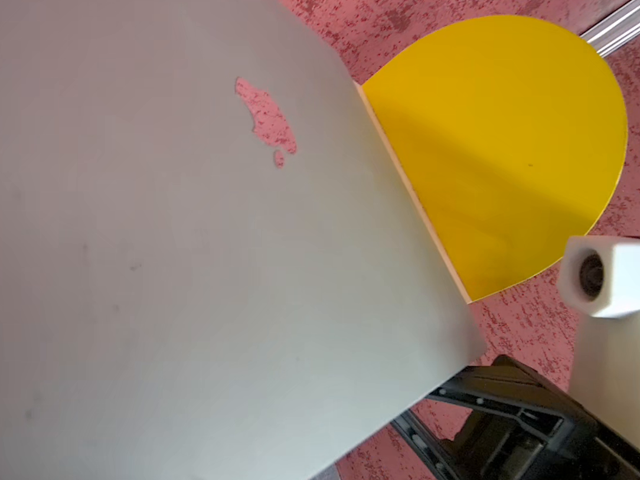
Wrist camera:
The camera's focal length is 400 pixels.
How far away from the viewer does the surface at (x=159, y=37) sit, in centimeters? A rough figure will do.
Roughly 13 cm.
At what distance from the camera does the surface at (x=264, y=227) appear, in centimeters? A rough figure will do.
Roughly 12 cm.
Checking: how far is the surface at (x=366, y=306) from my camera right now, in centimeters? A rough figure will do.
Roughly 16 cm.
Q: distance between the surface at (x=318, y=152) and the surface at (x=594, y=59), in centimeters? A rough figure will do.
Roughly 23 cm.
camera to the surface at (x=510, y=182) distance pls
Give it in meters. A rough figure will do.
Roughly 0.34 m.
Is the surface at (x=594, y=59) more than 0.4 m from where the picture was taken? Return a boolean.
False
